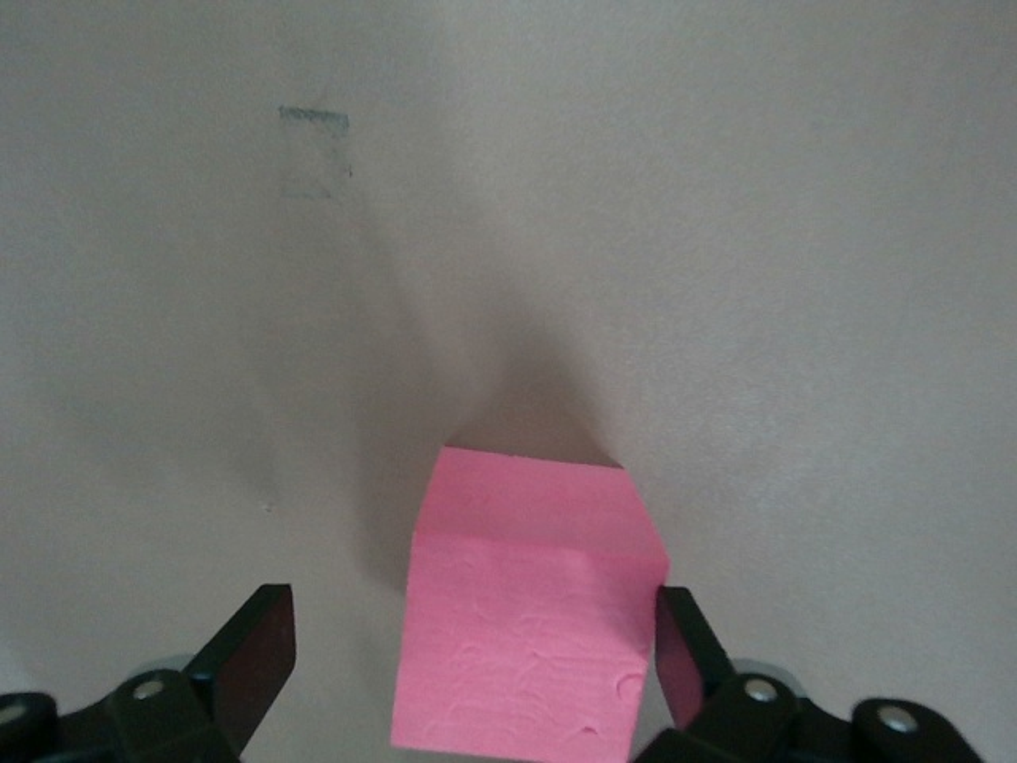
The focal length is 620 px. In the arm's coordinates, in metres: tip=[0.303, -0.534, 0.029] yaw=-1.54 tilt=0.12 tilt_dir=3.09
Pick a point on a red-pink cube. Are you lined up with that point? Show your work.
Red-pink cube: at (537, 563)
Going straight down, the gripper lands at: (474, 621)
Offset right in the image ≈ 0.016 m
Offset up in the image ≈ 0.025 m
Image right, in the arm's axes = (cos(yaw), sin(yaw)) = (cos(-1.54), sin(-1.54)) = (0.031, -1.000)
Image up, in the arm's axes = (-sin(yaw), cos(yaw)) = (1.000, 0.031)
Move = offset right × image right + offset up × image up = 0.016 × (0.031, -1.000) + 0.025 × (1.000, 0.031) = (0.025, -0.015) m
Goal = tip + move = (0.303, -0.534) + (0.025, -0.015) = (0.328, -0.549) m
Distance to move = √(0.025² + (-0.015)²) = 0.029 m
Lined up (within 0.02 m)? 0.029 ≥ 0.02, so no
